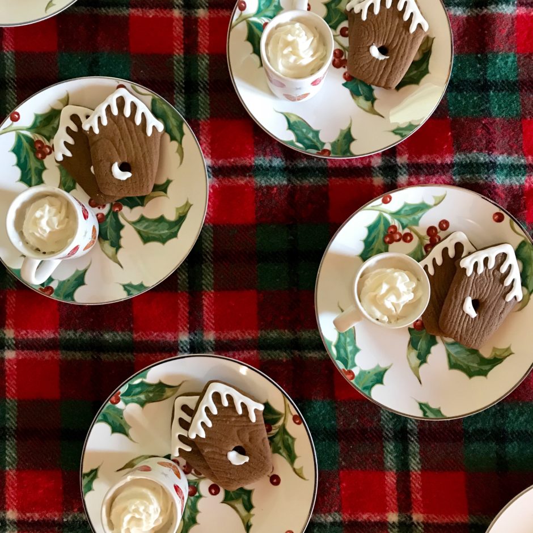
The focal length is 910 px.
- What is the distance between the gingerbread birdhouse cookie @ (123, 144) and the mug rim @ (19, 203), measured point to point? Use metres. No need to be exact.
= 0.11
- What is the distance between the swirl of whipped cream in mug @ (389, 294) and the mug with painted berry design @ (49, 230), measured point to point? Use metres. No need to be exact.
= 0.30
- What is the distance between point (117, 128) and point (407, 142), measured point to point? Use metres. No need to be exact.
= 0.27
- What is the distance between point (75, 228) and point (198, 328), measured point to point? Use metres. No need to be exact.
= 0.15
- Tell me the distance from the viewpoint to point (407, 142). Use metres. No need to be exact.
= 0.86
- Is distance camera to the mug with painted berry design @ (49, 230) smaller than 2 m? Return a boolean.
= true
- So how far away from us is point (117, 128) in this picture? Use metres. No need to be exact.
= 0.81
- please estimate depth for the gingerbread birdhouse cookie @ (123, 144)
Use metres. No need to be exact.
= 0.81
